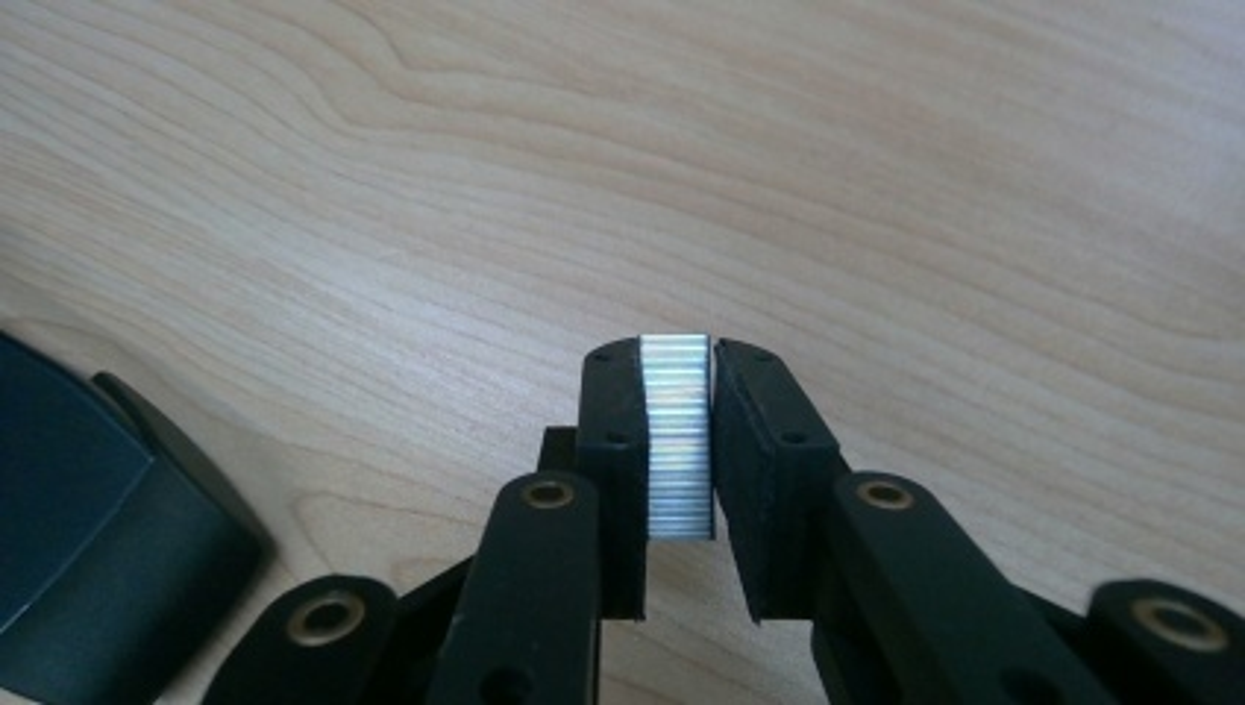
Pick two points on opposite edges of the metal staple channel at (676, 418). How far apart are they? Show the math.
Actual span: about 3.4 cm
Edge pixels: (675, 335), (678, 538)
Apparent span = sqrt((678 - 675)^2 + (538 - 335)^2) = 203 px
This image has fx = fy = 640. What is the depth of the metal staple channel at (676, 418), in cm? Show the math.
Depth = focal length * actual span / apparent span = 640 * 3.4 / 203 = 10.7 cm
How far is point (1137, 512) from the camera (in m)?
0.130
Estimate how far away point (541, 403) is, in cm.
14.6
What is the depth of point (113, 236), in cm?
17.0
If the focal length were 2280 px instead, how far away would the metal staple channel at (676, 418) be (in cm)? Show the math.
Depth = focal length * actual span / apparent span = 2280 * 3.4 / 203 = 38.2 cm
